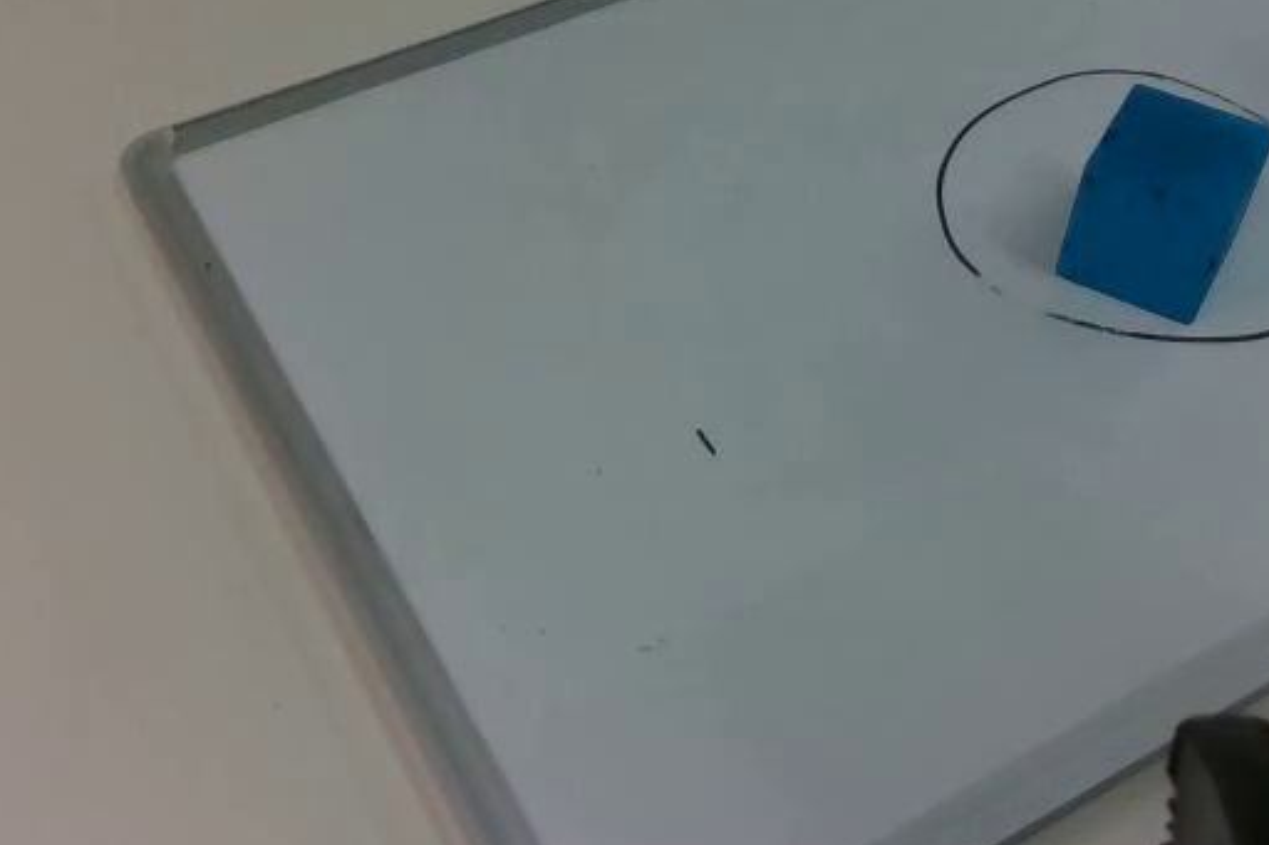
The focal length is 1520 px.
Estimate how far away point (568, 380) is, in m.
0.500
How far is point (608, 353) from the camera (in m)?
0.507
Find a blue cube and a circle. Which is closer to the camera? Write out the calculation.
Blue cube: pixel (1173, 172), depth ≈ 48.3 cm
Circle: pixel (1002, 189), depth ≈ 55.6 cm
Depths: 48.3 < 55.6
Closer: blue cube
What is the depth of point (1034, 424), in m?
0.484
